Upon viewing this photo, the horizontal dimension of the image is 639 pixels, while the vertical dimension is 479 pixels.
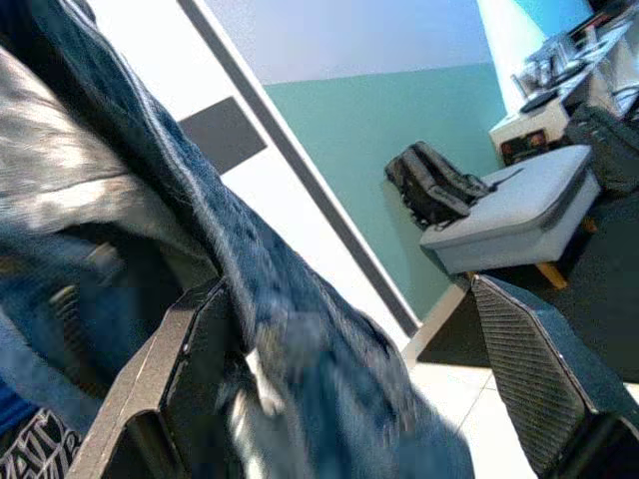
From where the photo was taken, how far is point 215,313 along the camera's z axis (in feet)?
0.307

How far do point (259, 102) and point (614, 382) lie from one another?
54.26 inches

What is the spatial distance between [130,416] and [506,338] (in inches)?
3.22

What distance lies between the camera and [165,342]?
0.261ft

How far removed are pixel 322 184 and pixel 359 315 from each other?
1.271 m

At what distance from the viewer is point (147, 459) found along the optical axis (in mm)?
67

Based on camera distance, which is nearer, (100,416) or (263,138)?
(100,416)

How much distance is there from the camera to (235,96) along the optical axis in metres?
1.309

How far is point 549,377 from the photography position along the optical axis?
0.255ft

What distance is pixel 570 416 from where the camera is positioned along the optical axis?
7.1 cm

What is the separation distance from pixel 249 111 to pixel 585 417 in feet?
4.444

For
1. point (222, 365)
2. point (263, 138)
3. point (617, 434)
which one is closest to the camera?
point (617, 434)

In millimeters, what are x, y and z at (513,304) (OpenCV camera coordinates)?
(45, 17, 94)

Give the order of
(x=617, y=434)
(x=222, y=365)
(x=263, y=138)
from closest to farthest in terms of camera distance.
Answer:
(x=617, y=434)
(x=222, y=365)
(x=263, y=138)

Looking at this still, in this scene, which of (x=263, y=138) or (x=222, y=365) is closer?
(x=222, y=365)

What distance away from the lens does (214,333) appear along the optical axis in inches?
3.57

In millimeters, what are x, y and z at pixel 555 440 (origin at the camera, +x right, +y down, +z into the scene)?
(44, 38, 75)

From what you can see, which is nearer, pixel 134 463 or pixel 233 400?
pixel 134 463

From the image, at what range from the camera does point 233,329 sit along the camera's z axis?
98 mm

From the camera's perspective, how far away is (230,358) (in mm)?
96

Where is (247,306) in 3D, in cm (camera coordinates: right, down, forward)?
(-1.8, 1.8, 9.8)
